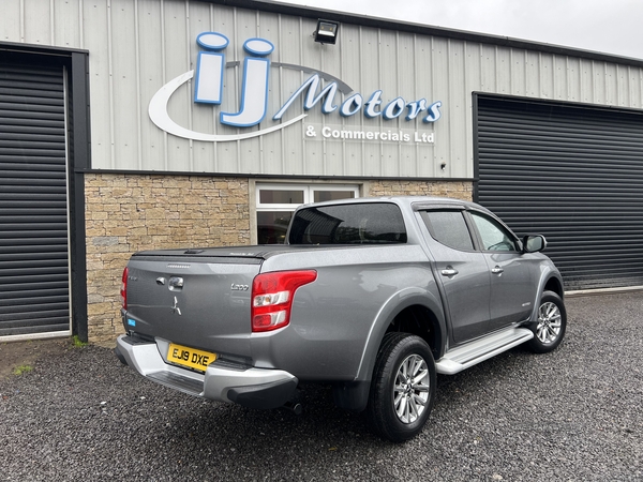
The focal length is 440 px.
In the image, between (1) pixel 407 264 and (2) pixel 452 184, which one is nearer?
(1) pixel 407 264

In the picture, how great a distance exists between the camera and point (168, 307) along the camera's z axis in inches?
114

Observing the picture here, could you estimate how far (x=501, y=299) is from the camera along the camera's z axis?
165 inches

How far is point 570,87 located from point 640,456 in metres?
8.45

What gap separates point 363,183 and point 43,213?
16.0 feet

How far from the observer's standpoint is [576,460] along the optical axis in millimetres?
2832

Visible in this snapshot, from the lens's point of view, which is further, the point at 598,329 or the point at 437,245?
the point at 598,329

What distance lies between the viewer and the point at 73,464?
2.95 m

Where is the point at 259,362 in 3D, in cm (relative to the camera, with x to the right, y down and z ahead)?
(-35, 68, 249)

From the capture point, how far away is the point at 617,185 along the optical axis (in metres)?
9.97

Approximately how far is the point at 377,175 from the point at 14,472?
619cm

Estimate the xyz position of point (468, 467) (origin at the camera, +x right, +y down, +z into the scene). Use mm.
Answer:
(929, 1429, 2785)

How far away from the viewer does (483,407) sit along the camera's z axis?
3.66 m

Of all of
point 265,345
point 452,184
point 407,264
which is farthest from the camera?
point 452,184

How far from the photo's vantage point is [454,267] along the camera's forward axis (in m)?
3.70

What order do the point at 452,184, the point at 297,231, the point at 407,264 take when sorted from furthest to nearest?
the point at 452,184, the point at 297,231, the point at 407,264

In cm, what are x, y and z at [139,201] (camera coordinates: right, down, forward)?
(-260, -56, 632)

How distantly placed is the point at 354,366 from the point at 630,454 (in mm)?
1914

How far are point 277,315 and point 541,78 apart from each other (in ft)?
28.9

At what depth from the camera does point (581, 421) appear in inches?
133

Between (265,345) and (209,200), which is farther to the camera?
(209,200)

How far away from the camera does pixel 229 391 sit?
246cm

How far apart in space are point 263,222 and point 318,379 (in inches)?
182
